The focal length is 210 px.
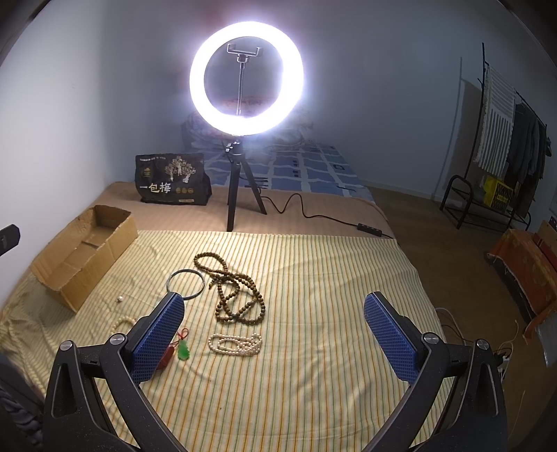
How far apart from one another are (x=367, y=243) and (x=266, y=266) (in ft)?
0.823

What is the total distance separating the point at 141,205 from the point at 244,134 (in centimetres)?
39.1

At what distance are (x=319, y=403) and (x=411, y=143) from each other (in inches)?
77.65

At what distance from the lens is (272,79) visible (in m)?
0.348

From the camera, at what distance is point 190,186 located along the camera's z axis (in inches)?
21.52

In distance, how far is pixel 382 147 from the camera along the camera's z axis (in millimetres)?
1544

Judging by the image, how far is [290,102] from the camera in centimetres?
34.6

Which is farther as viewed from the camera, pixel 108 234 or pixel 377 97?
pixel 377 97

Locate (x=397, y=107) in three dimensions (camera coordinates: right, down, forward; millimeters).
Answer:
(1010, -1018, 1328)

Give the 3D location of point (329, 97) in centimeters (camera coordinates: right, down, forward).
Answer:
(42.3, -102.7, 137.6)

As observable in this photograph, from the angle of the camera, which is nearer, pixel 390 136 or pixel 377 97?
pixel 377 97

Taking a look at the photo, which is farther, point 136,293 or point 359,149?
point 359,149

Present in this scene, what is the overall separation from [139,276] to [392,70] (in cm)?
200.7

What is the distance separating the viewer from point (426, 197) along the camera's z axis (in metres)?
1.727

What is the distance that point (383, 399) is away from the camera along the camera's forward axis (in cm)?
18.8

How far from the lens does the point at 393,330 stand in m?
0.072

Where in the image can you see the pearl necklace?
(235, 344)

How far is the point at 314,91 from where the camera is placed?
53.80 inches
